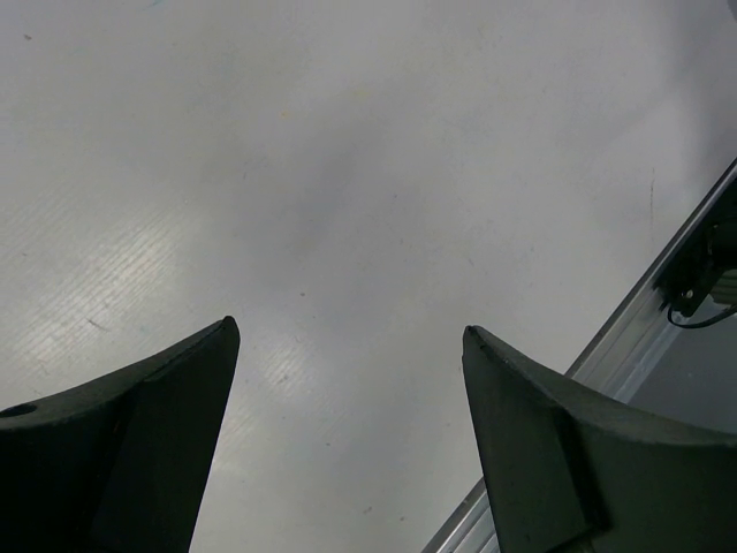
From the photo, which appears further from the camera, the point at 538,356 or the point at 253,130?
the point at 538,356

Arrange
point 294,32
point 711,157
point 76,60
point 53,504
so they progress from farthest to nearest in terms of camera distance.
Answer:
point 711,157, point 294,32, point 76,60, point 53,504

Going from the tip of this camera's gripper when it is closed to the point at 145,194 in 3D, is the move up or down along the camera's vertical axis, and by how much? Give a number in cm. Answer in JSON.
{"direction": "up", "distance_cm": 8.4}

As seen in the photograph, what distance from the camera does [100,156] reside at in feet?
1.096

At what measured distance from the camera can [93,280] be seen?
0.341m

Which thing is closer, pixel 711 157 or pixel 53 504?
pixel 53 504

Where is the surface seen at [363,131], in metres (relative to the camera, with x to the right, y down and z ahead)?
(-0.003, -0.131, 0.401)

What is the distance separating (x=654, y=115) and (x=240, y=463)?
57.8cm

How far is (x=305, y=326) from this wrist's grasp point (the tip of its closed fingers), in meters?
0.257

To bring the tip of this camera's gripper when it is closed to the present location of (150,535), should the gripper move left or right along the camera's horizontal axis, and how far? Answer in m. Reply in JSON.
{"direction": "left", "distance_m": 0.039}

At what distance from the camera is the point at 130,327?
353 mm

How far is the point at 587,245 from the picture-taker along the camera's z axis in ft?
1.642

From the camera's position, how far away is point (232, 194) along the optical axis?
368 mm

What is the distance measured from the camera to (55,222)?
1.078ft

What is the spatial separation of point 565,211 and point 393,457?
1.037 feet

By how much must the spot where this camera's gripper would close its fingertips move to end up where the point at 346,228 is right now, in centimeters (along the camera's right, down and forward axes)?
(-1.3, -6.3, 25.5)

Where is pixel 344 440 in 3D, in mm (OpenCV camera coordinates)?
(-21, 152, 424)

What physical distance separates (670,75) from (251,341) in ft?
1.812

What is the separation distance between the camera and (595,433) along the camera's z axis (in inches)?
2.54

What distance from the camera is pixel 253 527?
0.402 meters

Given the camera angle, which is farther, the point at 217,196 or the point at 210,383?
the point at 217,196

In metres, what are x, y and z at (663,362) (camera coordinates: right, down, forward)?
(0.373, 0.104, 0.560)

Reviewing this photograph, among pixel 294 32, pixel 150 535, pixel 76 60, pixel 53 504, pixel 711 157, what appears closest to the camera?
pixel 53 504

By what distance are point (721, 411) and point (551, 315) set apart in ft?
1.129

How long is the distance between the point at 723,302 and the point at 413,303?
442 millimetres

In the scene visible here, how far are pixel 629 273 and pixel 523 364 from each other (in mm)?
501

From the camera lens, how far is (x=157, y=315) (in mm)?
358
